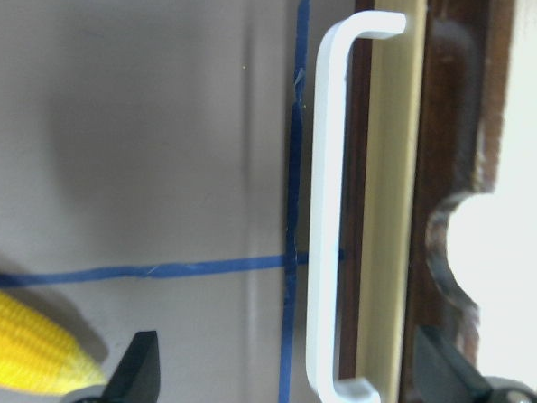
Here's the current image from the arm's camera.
Q1. To wedge a folded napkin into the gap between the metal handle at pixel [365, 23] and the corn at pixel [12, 349], which side of the metal handle at pixel [365, 23] should it go against, from the camera's view: left or right?
(A) left
(B) right
A1. (A) left

Q2. If a robot misplaced the corn at pixel [12, 349] onto the metal handle at pixel [365, 23]'s location, which direction in the image fixes it, left or right?
(A) left
(B) right
A2. (A) left

